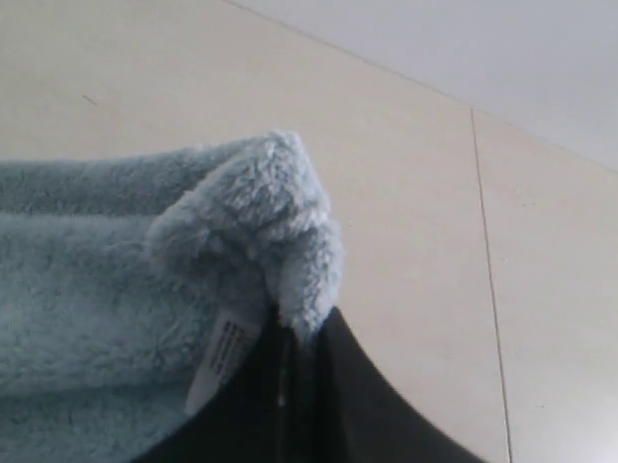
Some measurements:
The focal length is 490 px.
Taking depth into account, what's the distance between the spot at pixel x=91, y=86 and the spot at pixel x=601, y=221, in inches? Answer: 27.0 in
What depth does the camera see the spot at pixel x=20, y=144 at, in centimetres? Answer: 43.4 cm
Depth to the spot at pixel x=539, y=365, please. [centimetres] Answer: 54.8 cm
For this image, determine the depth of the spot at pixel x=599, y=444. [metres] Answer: 0.531 m
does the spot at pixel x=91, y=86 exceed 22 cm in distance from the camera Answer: yes
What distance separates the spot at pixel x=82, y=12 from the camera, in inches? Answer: 20.9 in
